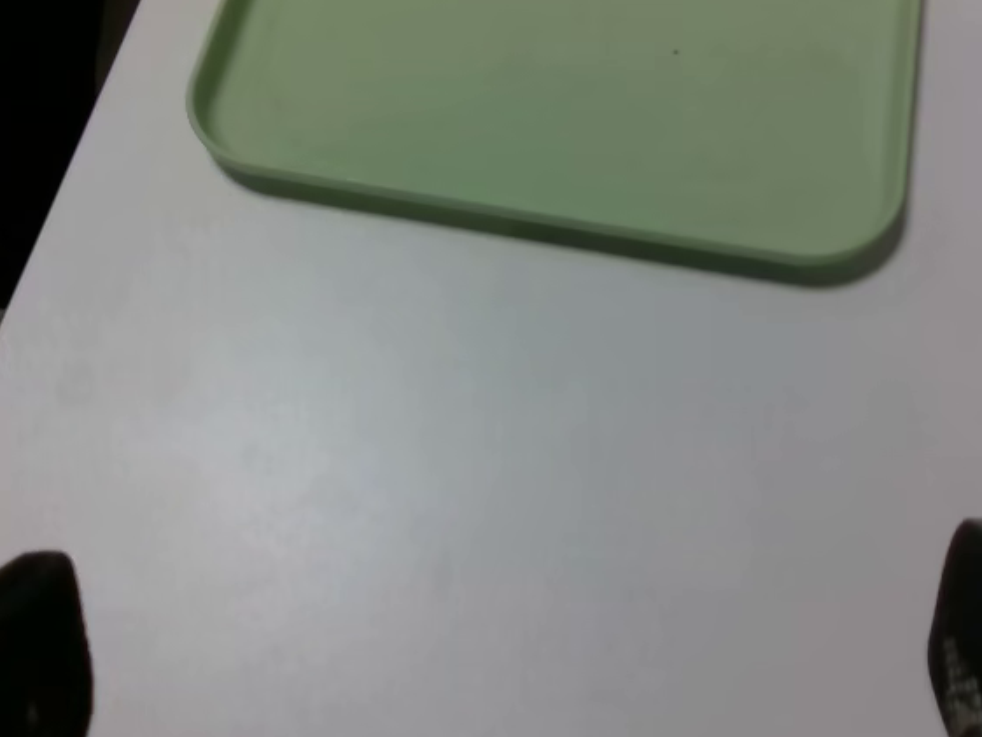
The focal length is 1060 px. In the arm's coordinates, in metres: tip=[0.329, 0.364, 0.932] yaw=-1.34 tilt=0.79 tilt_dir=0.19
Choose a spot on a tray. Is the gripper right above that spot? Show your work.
Tray: at (671, 95)
Spot straight below the gripper: (448, 721)
Error right in the picture ≈ 0.084 m
Error up in the picture ≈ 0.221 m
Picture right, in the arm's axes = (cos(yaw), sin(yaw)) = (cos(-1.34), sin(-1.34)) = (0.229, -0.973)
Picture up, in the arm's axes = (-sin(yaw), cos(yaw)) = (0.973, 0.229)
Move = error right × picture right + error up × picture up = 0.084 × (0.229, -0.973) + 0.221 × (0.973, 0.229) = (0.234, -0.031) m
Goal = tip + move = (0.329, 0.364) + (0.234, -0.031) = (0.563, 0.333) m
Length of the move = √(0.234² + (-0.031)²) = 0.236 m
Lined up (within 0.02 m)? 0.236 ≥ 0.02, so no
